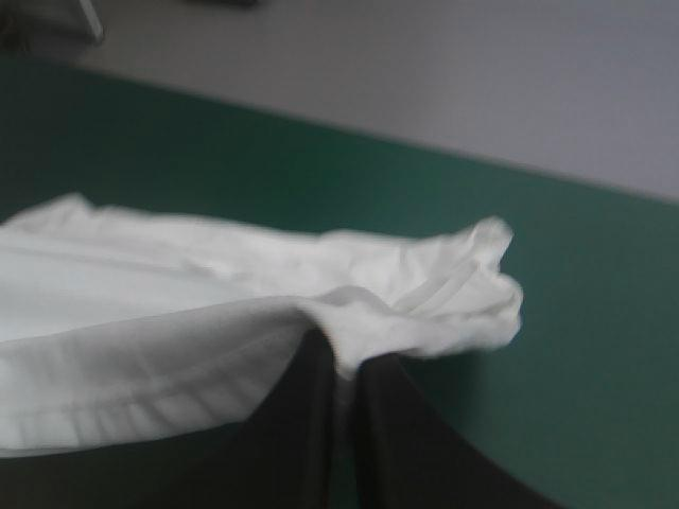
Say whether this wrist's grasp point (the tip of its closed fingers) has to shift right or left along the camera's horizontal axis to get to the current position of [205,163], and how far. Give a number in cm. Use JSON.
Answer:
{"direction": "left", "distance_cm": 17.1}

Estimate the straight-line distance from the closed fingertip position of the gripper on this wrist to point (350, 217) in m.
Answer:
0.49

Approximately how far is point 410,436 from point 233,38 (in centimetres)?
213.9

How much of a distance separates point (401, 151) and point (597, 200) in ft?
0.78

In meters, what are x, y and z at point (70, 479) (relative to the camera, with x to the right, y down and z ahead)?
(-0.218, 0.203, 0.430)

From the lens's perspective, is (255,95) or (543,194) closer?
(543,194)

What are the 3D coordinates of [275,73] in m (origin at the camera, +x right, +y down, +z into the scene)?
(-0.229, -0.566, 1.904)

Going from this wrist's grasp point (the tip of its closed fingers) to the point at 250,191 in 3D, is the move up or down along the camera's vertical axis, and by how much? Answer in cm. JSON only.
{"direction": "up", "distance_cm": 7.9}

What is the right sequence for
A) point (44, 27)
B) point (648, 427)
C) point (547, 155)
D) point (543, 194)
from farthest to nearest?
point (44, 27), point (547, 155), point (543, 194), point (648, 427)

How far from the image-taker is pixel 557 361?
20.14 inches

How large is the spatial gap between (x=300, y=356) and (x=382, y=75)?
1.86 m

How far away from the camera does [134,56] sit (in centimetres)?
200.1

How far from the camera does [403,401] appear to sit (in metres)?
0.09

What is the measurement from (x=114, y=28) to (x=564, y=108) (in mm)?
1726

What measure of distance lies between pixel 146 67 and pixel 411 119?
1009 mm

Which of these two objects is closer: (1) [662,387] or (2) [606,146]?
(1) [662,387]

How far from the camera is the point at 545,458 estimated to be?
46.5 centimetres

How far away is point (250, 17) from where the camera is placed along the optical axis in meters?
2.09

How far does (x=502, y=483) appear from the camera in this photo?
65mm

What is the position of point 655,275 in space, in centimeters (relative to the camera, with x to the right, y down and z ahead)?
(33.3, 4.8, 55.6)

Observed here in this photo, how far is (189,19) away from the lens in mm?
2110

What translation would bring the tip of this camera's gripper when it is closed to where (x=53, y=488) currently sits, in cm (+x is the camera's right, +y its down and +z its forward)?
(-23.2, 17.8, 30.6)

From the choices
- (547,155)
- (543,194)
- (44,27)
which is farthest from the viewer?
(44,27)

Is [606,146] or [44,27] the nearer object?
[606,146]

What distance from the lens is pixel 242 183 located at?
649 millimetres

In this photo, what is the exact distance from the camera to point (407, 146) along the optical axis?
673 mm

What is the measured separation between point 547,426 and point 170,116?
0.59m
